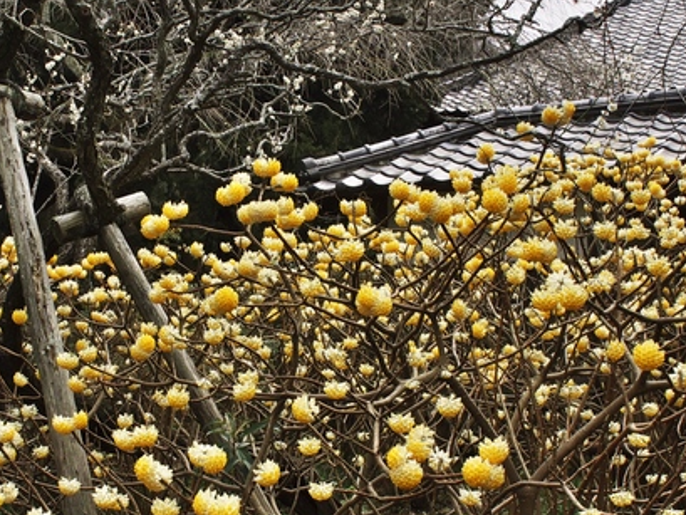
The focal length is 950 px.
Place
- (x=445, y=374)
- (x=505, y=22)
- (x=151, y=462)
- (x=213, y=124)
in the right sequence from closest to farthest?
(x=151, y=462), (x=445, y=374), (x=505, y=22), (x=213, y=124)

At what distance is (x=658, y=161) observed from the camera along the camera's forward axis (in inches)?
128

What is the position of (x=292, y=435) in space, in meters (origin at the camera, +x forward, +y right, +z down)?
(3.63, -0.20, 0.69)

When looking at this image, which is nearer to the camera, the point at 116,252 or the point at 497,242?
the point at 497,242

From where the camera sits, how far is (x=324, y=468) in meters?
4.05

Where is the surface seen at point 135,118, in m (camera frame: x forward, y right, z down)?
(6.79, -1.51, -1.00)

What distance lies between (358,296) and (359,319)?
1.90 feet

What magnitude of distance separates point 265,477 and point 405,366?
0.80 meters

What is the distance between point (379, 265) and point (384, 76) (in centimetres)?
594

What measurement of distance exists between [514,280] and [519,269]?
42 mm

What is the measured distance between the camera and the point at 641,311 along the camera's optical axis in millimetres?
2535

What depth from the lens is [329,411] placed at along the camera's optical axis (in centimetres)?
277

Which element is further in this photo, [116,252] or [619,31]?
[619,31]

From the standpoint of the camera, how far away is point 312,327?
10.9 ft

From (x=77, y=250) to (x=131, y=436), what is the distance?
3377 millimetres

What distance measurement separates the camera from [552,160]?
3.05 metres

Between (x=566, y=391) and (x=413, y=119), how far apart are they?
343 inches

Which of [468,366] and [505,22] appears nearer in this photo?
[468,366]

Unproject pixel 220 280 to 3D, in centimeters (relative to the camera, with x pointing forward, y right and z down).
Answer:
(297, -39, 7)

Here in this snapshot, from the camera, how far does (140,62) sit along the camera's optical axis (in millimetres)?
7282

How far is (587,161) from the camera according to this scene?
3131 mm

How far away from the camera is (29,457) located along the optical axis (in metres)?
3.67

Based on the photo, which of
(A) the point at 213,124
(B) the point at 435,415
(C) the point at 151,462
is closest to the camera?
(C) the point at 151,462
